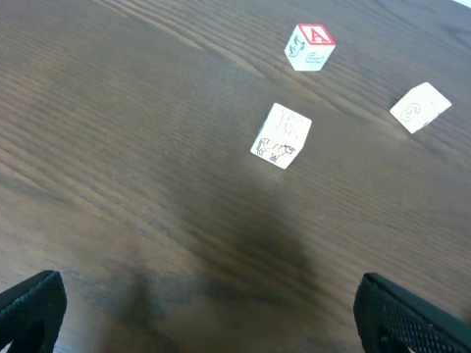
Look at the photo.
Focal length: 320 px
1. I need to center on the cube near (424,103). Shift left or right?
right
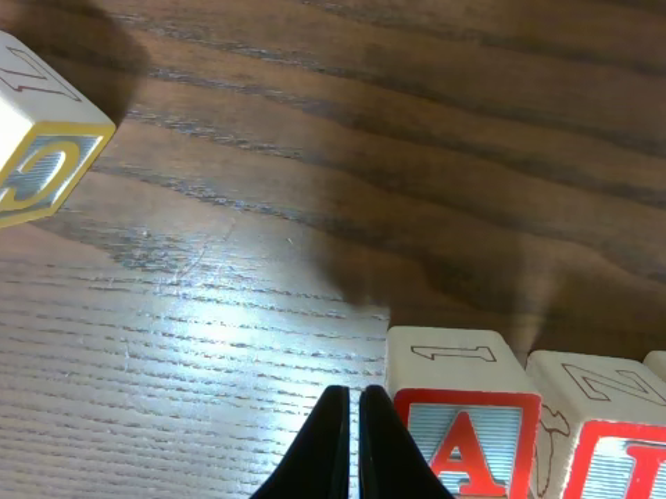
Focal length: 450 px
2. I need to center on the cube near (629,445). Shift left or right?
right
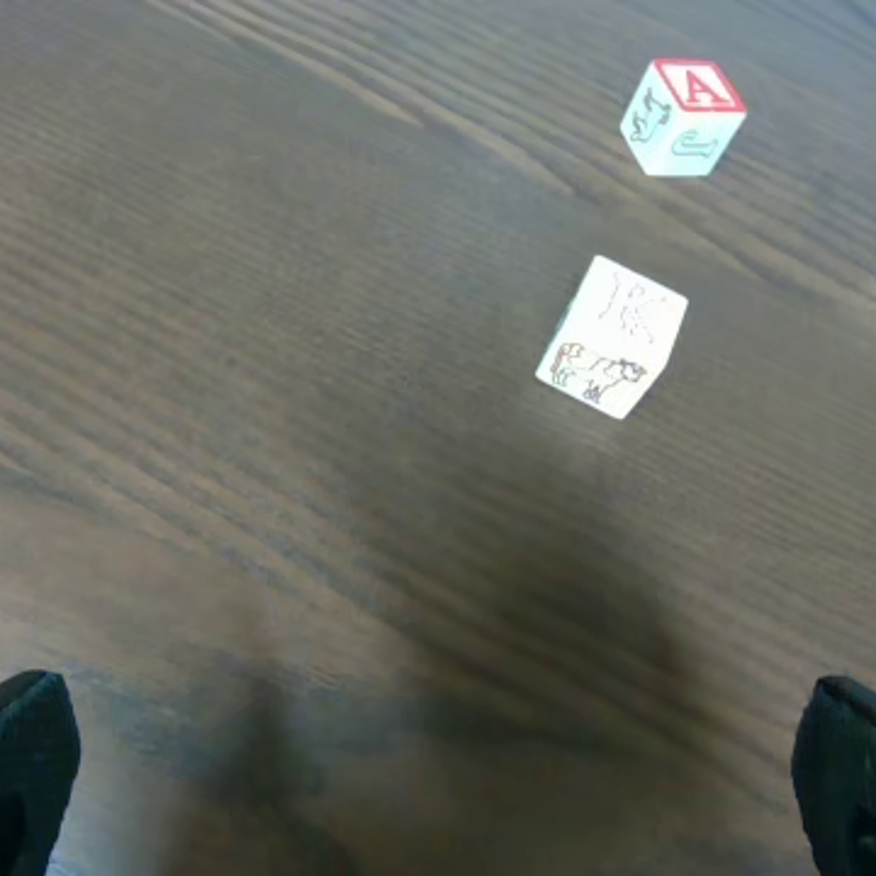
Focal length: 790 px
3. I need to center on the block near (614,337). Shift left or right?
right
